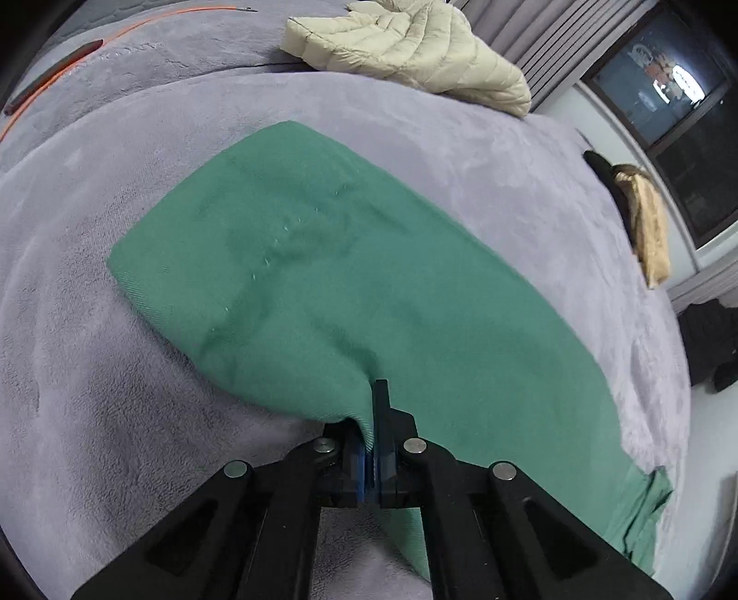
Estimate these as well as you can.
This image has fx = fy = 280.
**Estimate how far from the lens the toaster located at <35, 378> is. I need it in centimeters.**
can't see any toaster

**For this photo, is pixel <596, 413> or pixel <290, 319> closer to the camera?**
pixel <290, 319>

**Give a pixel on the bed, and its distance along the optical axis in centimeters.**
<531, 194>, 23.8 cm

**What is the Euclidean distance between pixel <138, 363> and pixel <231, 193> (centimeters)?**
7.3 cm

